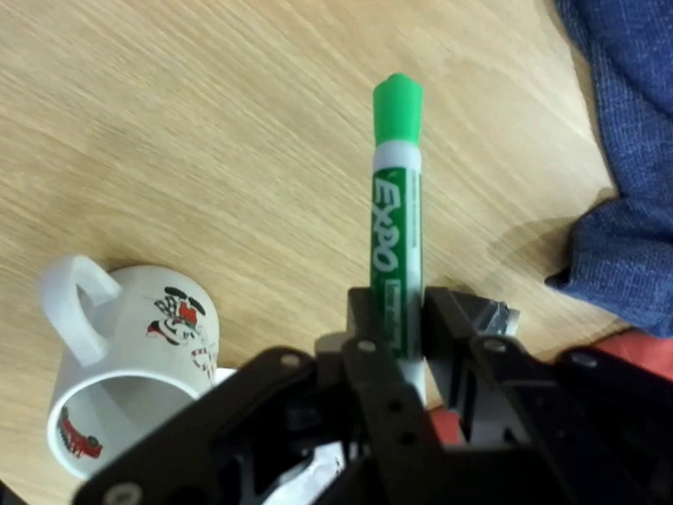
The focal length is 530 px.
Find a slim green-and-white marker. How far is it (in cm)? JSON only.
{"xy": [398, 93], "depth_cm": 17.3}
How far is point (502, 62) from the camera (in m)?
0.322
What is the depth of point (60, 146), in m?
0.307
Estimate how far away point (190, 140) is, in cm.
31.7
